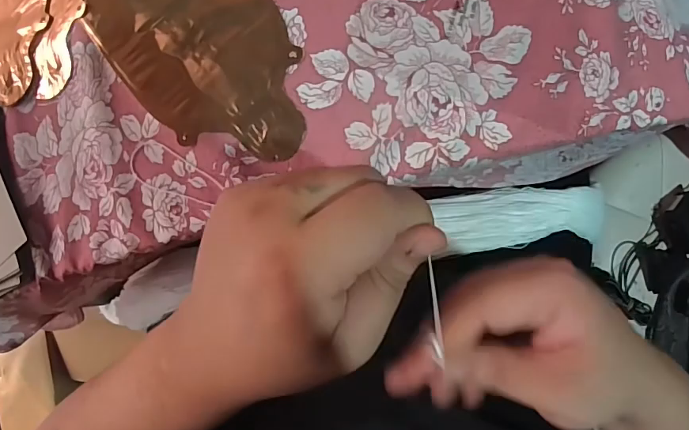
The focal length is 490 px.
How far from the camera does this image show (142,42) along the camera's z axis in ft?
1.04

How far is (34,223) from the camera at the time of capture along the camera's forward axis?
315mm

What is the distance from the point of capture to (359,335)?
20.0 cm

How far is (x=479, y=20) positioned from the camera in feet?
1.03

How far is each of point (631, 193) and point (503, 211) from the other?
30.2 centimetres

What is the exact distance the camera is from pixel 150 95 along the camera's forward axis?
0.32 metres

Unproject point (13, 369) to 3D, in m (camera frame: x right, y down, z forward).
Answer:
(-0.706, 0.301, 0.813)

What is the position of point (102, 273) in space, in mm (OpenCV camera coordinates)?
(-244, 53, 444)

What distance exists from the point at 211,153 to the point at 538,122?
22.1 centimetres

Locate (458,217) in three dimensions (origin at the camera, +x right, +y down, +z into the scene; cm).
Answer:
(11.7, 0.1, 49.2)

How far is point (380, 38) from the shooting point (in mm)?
316

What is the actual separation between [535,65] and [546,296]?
0.589 feet

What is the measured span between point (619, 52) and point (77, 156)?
407 millimetres

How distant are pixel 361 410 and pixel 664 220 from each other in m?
0.62

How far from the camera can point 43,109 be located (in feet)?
1.05

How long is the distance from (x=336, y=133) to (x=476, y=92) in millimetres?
98

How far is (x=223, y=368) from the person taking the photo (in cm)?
20.4

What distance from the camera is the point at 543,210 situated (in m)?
0.48
